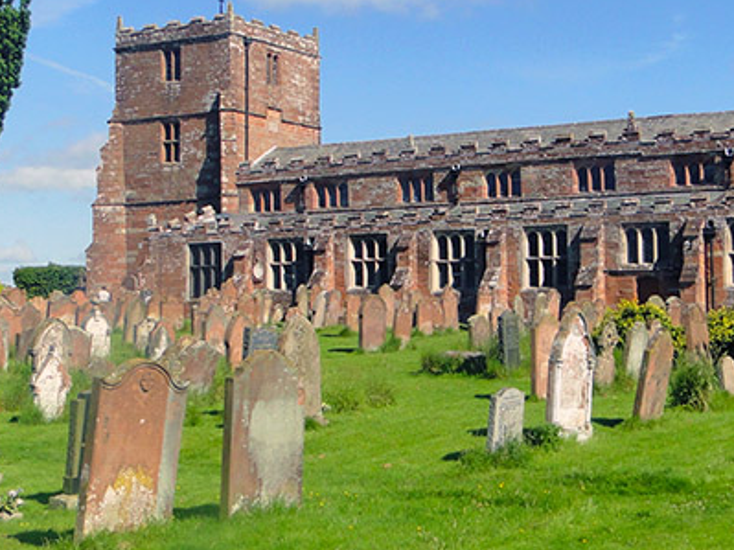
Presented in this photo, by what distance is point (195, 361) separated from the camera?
18.6 metres

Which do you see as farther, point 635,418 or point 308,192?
point 308,192

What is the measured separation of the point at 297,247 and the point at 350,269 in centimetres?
240

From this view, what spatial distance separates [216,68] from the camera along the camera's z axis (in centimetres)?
4790

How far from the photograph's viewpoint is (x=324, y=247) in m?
39.1

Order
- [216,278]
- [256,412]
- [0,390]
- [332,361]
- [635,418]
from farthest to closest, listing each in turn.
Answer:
[216,278], [332,361], [0,390], [635,418], [256,412]

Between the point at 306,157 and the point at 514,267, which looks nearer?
the point at 514,267

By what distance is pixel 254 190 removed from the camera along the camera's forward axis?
46.2 meters

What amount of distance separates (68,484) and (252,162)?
35712mm

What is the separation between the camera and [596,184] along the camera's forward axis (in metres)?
39.1

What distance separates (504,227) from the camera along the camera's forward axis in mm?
36213

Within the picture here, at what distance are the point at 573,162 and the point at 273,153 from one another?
14178 mm

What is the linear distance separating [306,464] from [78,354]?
8.32 metres

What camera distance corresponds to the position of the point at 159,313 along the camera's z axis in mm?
33097

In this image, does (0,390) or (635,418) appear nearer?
(635,418)

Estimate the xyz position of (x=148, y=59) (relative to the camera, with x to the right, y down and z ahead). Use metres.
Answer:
(-9.47, -9.31, 49.60)

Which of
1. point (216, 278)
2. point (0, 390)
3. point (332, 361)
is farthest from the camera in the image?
point (216, 278)

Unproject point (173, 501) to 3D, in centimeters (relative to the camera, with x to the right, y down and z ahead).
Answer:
(-179, 209, 1091)

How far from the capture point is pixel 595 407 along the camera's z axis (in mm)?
17119

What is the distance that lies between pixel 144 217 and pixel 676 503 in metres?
40.6

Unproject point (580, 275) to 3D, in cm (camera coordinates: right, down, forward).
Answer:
(631, 0, 3394)

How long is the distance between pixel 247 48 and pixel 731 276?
78.9 feet

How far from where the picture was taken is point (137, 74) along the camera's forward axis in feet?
163
